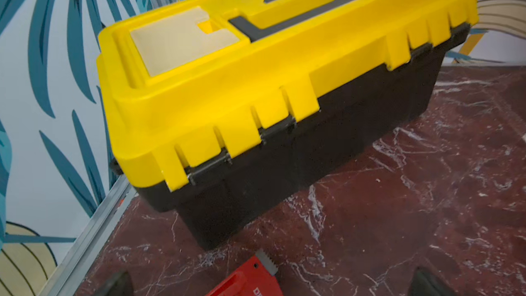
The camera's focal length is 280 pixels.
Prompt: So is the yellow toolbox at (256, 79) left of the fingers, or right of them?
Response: left

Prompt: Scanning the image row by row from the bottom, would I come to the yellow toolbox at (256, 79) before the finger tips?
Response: no

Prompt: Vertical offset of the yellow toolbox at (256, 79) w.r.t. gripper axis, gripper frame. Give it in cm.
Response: up 2.4

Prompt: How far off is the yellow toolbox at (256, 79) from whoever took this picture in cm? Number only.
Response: 19.6

